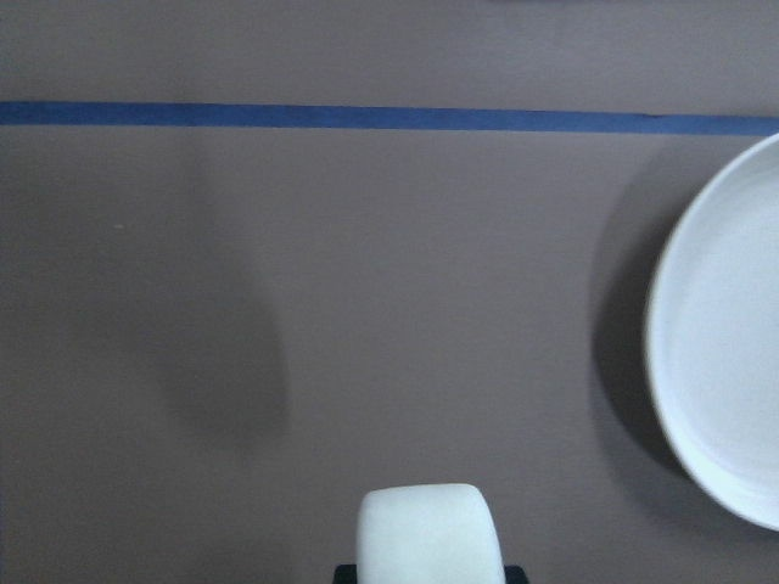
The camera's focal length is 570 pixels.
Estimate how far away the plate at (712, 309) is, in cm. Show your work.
Actual size ≈ 14.6 cm
Edge pixels: (712, 180), (712, 495)
Size in pixels = 495 − 180 = 315 px
Distance from the camera = focal length × actual size ÷ size in pixels = 570 × 14.6 ÷ 315 = 26.4 cm
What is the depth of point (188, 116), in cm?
24.2
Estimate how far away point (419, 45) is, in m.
0.261
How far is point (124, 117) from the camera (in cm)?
23.8
